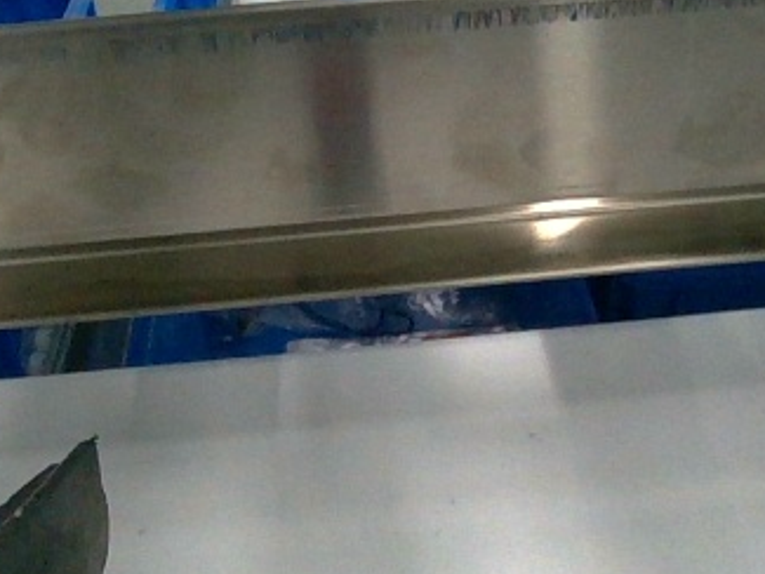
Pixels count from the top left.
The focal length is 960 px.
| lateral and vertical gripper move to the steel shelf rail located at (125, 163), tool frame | Left by 79 mm and down by 28 mm. |
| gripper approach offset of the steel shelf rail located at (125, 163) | 152 mm. |
